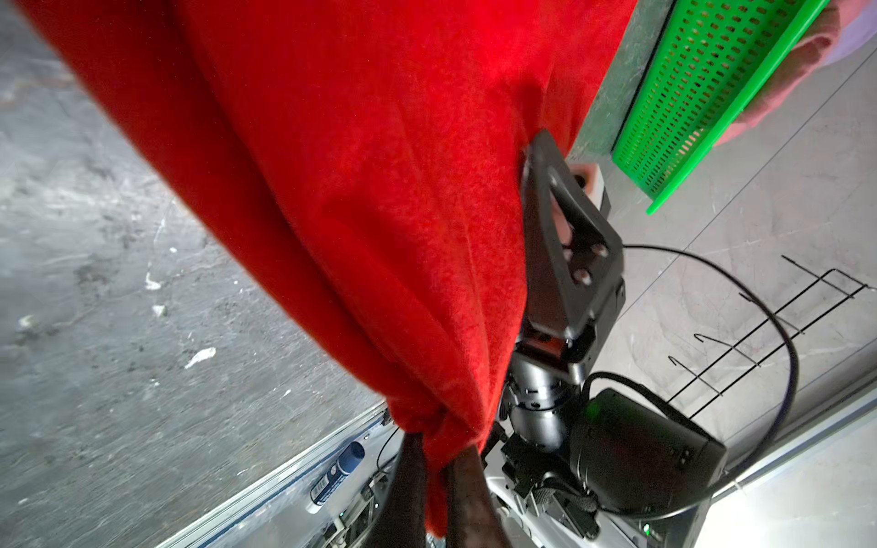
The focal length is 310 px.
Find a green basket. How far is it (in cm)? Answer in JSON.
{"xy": [726, 42], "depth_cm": 25.5}
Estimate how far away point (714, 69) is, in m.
0.274
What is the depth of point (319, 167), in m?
0.074
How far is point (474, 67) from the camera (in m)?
0.106
